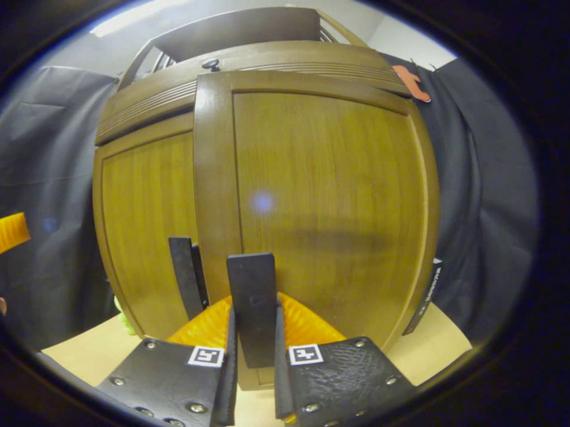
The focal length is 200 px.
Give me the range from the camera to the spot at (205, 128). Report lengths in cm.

Around 15 cm.

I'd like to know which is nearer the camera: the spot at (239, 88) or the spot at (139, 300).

That would be the spot at (239, 88).

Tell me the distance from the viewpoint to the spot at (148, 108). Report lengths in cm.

Roughly 20 cm.

